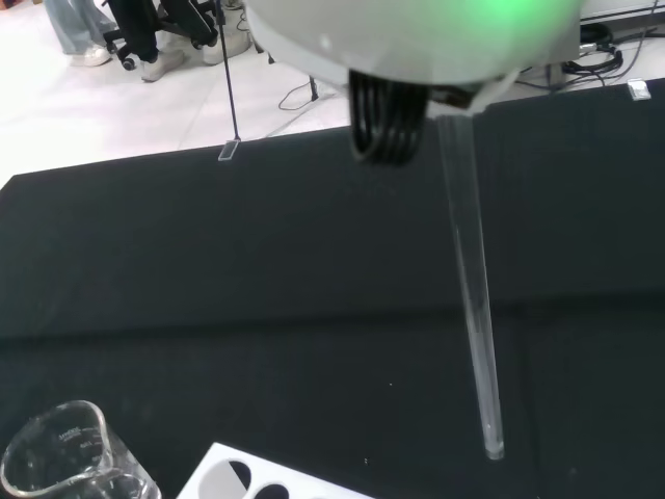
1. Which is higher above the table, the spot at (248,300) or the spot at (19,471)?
the spot at (19,471)
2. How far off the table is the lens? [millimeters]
398 millimetres
